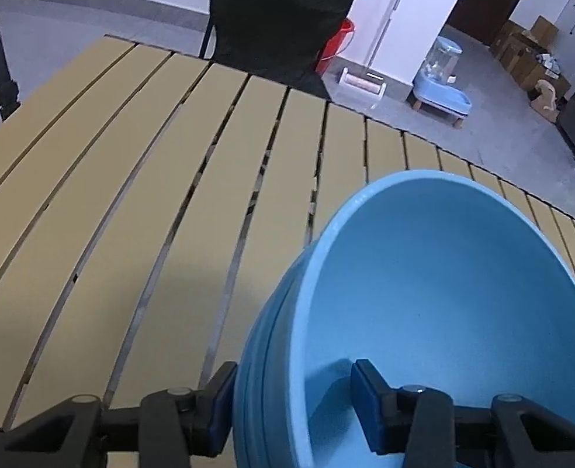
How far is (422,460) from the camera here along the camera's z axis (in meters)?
0.065

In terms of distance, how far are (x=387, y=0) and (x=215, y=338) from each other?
1.635 meters

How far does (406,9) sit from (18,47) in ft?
4.935

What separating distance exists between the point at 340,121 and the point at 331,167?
0.109 metres

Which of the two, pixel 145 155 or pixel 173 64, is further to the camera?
pixel 173 64

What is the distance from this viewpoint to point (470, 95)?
2.288m

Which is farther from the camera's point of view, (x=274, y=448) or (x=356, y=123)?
(x=356, y=123)

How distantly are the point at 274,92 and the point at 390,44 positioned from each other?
132.2 cm

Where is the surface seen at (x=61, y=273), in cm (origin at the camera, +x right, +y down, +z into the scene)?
(-16.9, 2.7, 29.4)

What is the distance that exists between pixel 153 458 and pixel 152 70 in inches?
20.96

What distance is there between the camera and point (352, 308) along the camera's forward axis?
0.156 meters

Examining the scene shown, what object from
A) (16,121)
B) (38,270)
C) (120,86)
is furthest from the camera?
(120,86)

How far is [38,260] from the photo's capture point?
0.962ft

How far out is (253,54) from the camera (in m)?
0.981

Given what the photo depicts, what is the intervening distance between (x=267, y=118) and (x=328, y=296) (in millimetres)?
398

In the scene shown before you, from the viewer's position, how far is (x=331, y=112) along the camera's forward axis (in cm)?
57.1

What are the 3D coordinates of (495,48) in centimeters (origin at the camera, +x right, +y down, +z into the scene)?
(186.0, -171.9, 338.5)

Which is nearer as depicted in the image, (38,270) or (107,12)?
(38,270)

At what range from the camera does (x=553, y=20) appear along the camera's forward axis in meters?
3.153

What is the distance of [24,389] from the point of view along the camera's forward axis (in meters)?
0.232

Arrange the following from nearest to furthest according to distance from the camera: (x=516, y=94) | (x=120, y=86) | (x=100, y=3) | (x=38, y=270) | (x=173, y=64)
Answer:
(x=38, y=270), (x=120, y=86), (x=173, y=64), (x=100, y=3), (x=516, y=94)

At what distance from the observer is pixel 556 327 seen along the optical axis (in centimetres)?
14.9

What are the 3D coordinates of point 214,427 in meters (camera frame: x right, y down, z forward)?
(-0.018, 0.045, 0.095)
